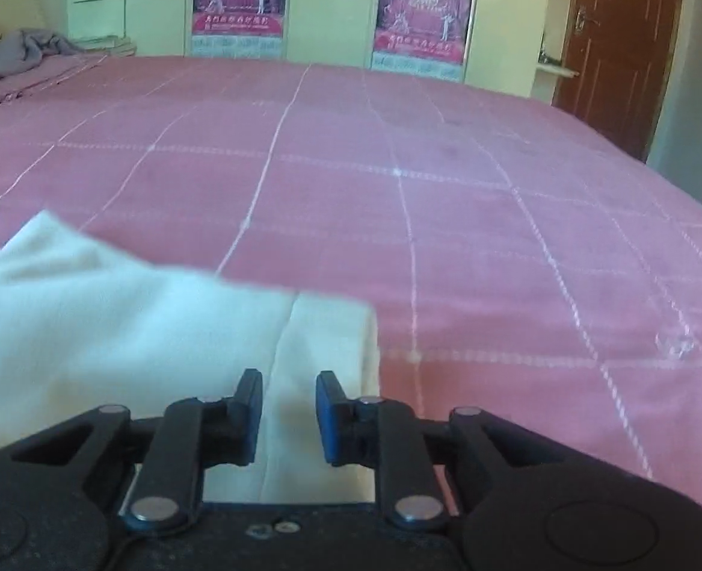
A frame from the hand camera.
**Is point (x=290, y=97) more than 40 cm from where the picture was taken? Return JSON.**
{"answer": true}

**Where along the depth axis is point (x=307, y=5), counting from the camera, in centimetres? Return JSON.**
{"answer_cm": 156.4}

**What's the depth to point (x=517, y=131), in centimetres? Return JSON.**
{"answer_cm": 84.3}

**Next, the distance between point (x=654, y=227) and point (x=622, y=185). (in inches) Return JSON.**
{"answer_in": 6.3}

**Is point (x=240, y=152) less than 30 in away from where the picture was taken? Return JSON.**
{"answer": true}

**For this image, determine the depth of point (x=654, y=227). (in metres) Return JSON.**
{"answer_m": 0.557}

